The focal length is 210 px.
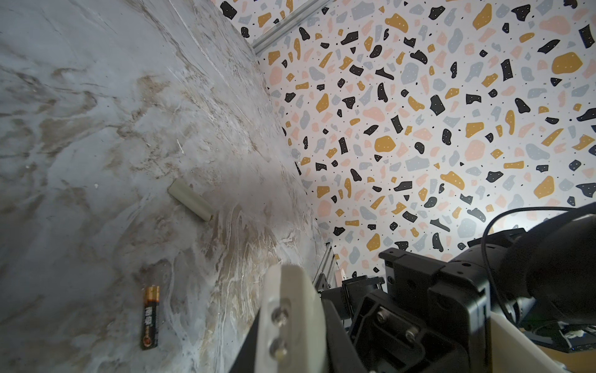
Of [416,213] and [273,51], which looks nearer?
[416,213]

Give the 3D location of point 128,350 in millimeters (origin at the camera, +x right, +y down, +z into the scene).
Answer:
(-122, 106, 153)

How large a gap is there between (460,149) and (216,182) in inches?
29.40

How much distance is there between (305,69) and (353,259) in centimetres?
66.8

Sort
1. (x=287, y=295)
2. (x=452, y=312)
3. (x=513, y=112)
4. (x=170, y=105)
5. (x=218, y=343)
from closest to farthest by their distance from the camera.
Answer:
(x=287, y=295) < (x=452, y=312) < (x=218, y=343) < (x=170, y=105) < (x=513, y=112)

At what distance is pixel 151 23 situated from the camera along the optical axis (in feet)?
0.964

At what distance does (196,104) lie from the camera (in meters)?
0.324

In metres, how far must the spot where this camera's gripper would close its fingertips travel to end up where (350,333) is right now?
0.076

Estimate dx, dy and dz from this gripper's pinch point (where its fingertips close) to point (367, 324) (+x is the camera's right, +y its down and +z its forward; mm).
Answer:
(51, 31, 49)

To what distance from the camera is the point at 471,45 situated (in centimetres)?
62.5

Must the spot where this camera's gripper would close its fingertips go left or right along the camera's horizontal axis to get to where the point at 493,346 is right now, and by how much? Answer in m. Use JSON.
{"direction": "right", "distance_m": 0.118}

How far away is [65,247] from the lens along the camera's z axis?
5.56 inches

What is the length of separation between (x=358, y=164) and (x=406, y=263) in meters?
0.635

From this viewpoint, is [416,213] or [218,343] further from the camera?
[416,213]

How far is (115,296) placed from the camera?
0.514 ft

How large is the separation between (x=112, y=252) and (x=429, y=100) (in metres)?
0.834

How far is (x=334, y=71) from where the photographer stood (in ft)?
2.383

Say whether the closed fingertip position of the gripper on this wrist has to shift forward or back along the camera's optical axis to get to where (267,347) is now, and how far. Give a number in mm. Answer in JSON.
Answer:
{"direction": "back", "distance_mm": 36}

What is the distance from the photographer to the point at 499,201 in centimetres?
65.3

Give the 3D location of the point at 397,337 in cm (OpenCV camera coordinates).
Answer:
(6.5, 8.2, 13.1)

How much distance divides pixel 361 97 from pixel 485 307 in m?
0.717

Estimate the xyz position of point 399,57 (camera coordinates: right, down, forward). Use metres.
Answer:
(0.341, -0.415, 0.672)

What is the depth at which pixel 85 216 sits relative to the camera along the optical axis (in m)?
0.156

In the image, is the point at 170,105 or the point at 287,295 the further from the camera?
the point at 170,105

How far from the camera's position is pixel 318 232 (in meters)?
0.703

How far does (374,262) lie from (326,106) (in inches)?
21.78

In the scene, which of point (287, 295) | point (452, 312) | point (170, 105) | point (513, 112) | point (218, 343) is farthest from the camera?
point (513, 112)
